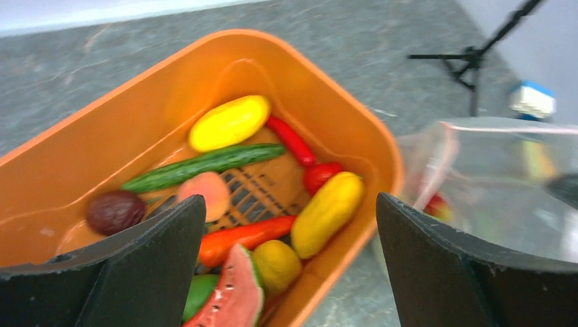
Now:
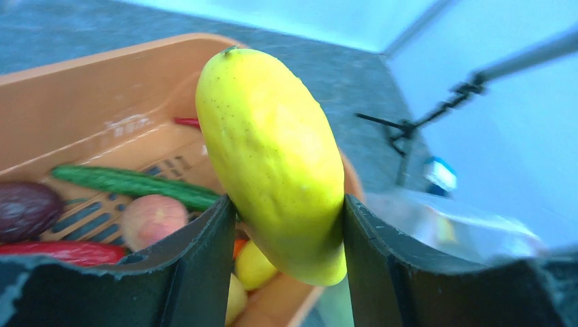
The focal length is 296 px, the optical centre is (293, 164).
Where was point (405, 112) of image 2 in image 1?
[477, 36]
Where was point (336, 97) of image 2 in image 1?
[382, 44]
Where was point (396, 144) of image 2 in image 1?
[463, 77]
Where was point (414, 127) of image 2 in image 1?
[482, 52]
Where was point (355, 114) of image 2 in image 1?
[407, 57]
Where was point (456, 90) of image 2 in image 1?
out of view
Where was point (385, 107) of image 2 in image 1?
[447, 39]
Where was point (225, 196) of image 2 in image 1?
moved
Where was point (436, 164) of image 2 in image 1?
[524, 89]
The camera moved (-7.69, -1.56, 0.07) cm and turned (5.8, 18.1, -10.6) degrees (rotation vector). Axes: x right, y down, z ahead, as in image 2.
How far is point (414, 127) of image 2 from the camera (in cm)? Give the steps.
Same point in image 1: (482, 52)
Lens distortion: small
With the camera's turn undone = (482, 52) rotated by (-5.8, -18.1, 10.6) degrees = (378, 120)
Disparity in x = 378 - 414 = -36 px
Pixels from centre = 378 - 293 = 85 px
Depth = (focal length · move right - pixels from centre · move ahead) / disparity = (296 · (-7.69) - 85 · 0.07) / (-36) = (-2276.24 - 5.95) / (-36) = -2282.19 / (-36) = 63.4 cm
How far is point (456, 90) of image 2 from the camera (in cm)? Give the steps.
Same point in image 1: out of view, so can't triangulate
Depth ≈ 55.3 cm
